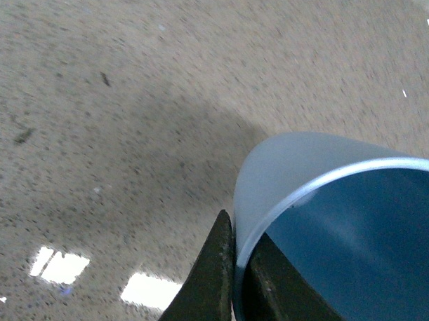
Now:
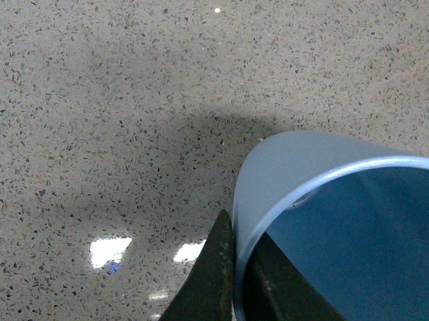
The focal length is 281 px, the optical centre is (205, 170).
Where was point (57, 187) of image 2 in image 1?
hidden
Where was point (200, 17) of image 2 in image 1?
hidden
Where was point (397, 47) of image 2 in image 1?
out of view
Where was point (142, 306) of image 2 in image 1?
out of view
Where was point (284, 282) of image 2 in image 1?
on the gripper
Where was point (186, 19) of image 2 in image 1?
hidden
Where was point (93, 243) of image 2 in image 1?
hidden
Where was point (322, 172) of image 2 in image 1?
on the gripper
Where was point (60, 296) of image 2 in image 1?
out of view
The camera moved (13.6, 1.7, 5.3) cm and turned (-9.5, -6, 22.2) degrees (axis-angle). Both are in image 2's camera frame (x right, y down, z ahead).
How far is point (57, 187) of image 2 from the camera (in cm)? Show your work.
Match in image 1: hidden, so can't triangulate
Depth by eye ≈ 16.8 cm
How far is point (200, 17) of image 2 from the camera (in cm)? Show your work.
Match in image 1: hidden, so can't triangulate
Depth by eye ≈ 18.7 cm
